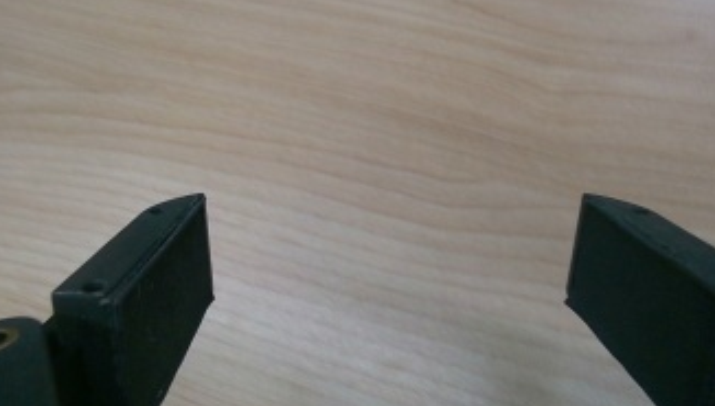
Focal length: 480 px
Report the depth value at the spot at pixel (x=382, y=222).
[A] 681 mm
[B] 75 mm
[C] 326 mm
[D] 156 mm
[D]
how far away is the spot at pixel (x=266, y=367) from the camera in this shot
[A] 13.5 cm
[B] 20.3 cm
[A]
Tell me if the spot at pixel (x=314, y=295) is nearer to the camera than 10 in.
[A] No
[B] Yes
[B]
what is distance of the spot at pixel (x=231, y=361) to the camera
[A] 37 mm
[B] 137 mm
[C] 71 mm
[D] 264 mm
[B]
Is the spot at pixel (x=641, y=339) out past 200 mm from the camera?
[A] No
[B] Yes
[A]
